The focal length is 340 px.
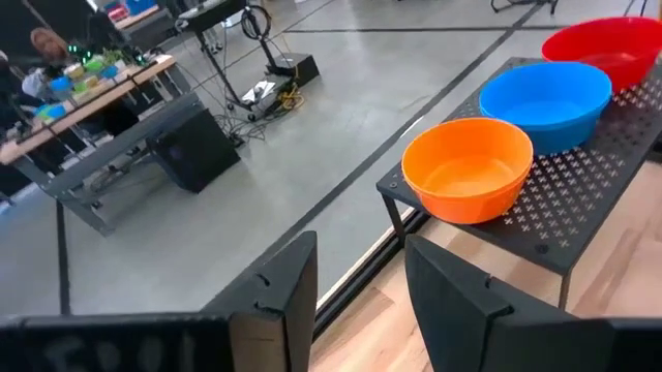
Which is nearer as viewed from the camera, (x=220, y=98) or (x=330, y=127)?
(x=330, y=127)

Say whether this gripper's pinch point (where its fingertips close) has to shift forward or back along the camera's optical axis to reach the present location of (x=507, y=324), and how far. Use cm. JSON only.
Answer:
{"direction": "back", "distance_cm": 5.4}

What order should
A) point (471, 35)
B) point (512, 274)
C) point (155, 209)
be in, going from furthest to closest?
1. point (471, 35)
2. point (155, 209)
3. point (512, 274)

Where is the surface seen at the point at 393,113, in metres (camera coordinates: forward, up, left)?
(2.408, 0.547, -0.428)

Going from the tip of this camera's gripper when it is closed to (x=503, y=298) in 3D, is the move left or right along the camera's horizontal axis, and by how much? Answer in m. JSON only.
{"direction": "right", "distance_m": 0.023}

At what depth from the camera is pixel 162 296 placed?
184.9 centimetres

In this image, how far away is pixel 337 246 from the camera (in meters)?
1.671

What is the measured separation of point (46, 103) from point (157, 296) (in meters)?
1.661

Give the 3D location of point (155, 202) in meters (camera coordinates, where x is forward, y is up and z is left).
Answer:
(2.641, -0.102, 1.413)

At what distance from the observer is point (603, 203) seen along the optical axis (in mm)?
291

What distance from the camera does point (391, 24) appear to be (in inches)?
146.81

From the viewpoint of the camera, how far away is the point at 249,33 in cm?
292.7

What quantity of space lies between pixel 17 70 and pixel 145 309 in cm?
210.7

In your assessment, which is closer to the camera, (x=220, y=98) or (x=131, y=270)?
(x=131, y=270)

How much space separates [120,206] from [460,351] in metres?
3.267

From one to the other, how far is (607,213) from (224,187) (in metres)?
2.393

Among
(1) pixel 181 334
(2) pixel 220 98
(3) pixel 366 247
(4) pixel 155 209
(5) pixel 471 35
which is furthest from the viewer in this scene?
(2) pixel 220 98

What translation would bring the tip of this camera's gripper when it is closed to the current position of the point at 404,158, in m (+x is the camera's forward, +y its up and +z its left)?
(0.236, 0.051, -0.063)

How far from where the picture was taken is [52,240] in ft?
9.120

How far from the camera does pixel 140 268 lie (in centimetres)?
209.8

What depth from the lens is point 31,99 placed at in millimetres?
2469

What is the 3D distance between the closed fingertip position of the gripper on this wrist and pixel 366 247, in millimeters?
1514

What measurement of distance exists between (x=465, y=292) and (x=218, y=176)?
268.2 cm

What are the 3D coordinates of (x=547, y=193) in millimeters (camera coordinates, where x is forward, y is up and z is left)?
(319, -4, -205)

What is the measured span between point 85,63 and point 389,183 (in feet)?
9.328

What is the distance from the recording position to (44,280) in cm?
238.0
